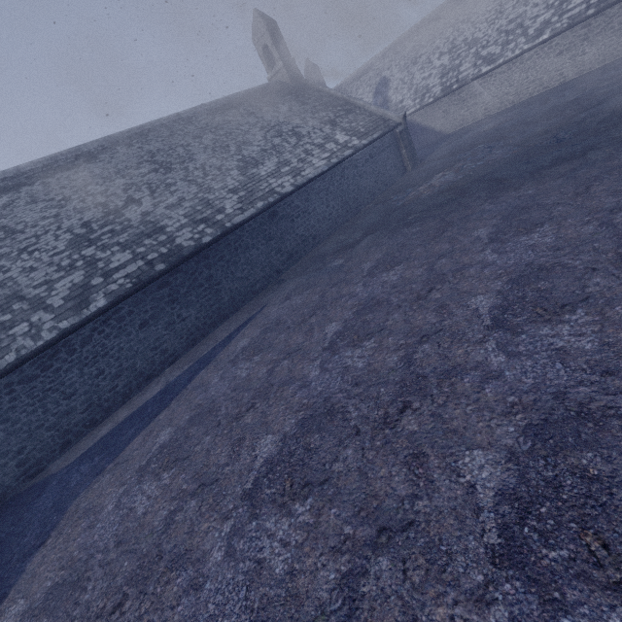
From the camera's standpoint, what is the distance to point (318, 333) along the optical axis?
25.7 ft

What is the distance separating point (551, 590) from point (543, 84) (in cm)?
2924

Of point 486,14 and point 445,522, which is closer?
point 445,522

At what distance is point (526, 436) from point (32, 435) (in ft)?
38.3

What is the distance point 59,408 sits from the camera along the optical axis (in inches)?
359

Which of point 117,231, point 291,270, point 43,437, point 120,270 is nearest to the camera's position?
point 43,437

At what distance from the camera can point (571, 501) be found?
9.33 ft

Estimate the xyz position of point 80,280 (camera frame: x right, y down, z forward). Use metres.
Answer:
(-7.53, -1.00, 10.15)

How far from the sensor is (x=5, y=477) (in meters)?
8.37

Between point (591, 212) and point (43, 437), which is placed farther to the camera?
point (43, 437)

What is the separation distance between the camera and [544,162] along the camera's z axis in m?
10.2

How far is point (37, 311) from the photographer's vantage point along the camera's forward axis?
9344 mm

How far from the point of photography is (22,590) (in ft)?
17.3

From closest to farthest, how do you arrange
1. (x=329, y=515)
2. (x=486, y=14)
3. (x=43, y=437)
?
(x=329, y=515)
(x=43, y=437)
(x=486, y=14)

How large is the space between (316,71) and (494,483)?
4510 cm

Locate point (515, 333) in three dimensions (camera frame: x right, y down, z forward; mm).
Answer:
(3150, 352, 4789)

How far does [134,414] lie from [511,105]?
30225 mm

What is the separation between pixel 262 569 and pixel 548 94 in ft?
91.1

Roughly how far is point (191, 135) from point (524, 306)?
17413mm

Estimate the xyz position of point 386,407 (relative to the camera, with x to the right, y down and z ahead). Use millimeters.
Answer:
(1161, 1490, 4793)

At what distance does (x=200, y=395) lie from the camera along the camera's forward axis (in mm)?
8117

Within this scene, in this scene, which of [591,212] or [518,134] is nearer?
[591,212]

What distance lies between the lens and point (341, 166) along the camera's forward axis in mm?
16688
